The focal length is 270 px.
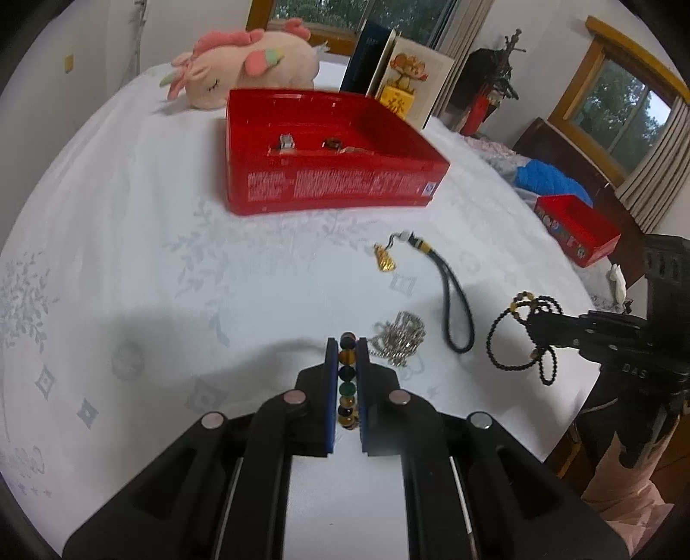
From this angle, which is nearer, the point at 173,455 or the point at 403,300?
the point at 173,455

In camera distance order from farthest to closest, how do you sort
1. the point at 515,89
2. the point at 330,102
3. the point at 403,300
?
1. the point at 515,89
2. the point at 330,102
3. the point at 403,300

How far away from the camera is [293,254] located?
0.746ft

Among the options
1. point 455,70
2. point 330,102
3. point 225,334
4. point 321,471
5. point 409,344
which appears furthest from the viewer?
point 455,70

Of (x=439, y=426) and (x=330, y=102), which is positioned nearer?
(x=439, y=426)

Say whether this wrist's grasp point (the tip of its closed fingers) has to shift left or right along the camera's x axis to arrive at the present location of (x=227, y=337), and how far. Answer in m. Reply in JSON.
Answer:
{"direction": "left", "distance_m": 0.083}

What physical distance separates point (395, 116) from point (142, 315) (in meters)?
0.414

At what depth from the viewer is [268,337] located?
0.592 feet

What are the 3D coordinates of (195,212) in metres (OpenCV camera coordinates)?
(-0.149, -0.070, 0.225)

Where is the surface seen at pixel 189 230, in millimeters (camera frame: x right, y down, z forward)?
(-145, -50, 212)

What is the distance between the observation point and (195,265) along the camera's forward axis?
0.195 metres

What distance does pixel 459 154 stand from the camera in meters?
0.508

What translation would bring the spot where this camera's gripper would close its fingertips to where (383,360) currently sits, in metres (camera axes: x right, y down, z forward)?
(0.029, 0.023, 0.063)

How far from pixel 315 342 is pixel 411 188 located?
0.688 ft

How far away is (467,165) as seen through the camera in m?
0.481

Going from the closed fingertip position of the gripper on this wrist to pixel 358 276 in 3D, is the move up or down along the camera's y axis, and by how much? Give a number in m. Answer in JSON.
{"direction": "up", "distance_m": 0.041}

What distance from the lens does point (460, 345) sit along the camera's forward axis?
0.218 meters

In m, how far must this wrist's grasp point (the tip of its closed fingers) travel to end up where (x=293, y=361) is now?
0.060

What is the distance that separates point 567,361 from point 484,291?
0.166 m

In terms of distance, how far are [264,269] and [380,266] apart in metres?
0.105

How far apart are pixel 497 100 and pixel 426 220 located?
8.474 ft

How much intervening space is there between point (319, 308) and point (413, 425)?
145 millimetres

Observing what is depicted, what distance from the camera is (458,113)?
196.5 centimetres

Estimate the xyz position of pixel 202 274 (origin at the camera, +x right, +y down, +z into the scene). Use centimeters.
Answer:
(-11.6, -0.7, 19.3)

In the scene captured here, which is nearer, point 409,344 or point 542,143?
point 409,344

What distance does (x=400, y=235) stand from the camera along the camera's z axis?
11.00 inches

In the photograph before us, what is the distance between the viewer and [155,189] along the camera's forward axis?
229 millimetres
